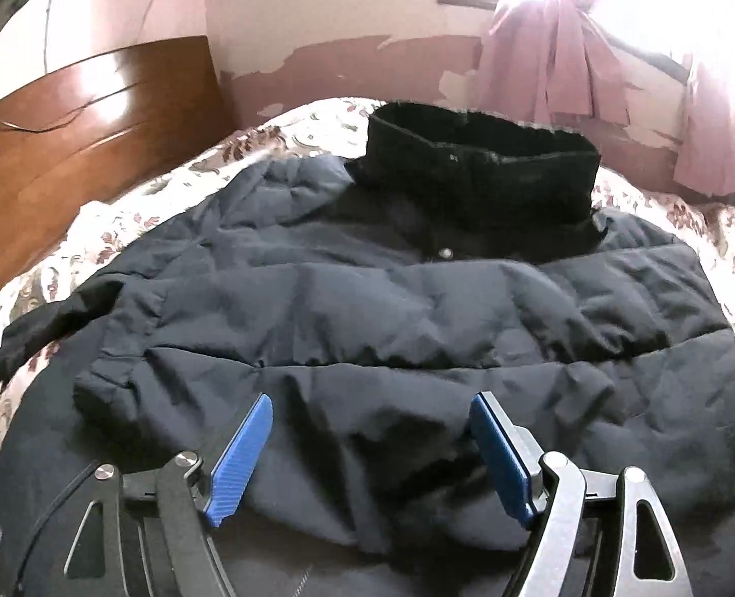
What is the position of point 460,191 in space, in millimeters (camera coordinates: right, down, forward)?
(79, -91, 246)

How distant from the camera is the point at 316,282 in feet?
0.606

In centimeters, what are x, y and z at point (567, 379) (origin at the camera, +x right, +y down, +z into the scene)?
(10.1, 3.9, 12.9)

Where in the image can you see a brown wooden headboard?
(77,140)

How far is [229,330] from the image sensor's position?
159 mm

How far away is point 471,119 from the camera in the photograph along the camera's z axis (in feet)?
0.875

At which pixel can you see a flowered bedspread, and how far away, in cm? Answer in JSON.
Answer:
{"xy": [315, 124], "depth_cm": 59.9}

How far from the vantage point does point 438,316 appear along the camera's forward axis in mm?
170

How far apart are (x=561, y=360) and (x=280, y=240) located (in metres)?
0.212

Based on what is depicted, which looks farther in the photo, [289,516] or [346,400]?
[346,400]

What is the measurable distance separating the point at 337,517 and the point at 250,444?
0.161 feet

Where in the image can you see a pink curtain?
(567, 64)

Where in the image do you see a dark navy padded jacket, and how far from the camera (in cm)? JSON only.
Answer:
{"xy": [415, 302], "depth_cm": 17.9}

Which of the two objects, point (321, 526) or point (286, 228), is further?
point (286, 228)

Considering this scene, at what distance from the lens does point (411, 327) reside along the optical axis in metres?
0.163

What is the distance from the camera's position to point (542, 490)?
0.059 metres

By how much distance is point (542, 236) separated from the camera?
23.1cm

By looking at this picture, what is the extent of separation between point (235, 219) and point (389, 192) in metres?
0.140

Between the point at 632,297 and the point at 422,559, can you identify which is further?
the point at 632,297

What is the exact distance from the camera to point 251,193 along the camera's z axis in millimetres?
277

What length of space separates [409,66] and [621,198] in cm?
83.4
